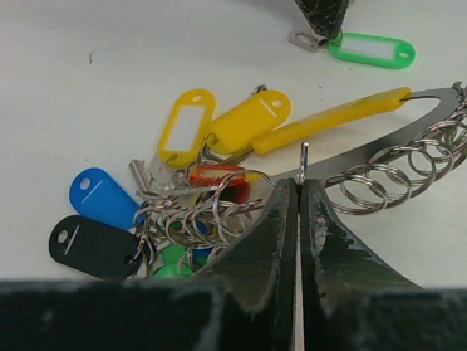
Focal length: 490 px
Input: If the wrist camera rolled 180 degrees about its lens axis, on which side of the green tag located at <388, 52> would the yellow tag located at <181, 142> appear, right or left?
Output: Right
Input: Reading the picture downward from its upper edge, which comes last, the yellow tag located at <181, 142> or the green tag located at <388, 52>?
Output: The yellow tag
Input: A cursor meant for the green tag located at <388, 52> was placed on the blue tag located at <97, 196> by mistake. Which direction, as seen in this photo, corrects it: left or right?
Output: Right
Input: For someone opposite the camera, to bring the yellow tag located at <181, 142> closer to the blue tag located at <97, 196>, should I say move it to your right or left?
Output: Right
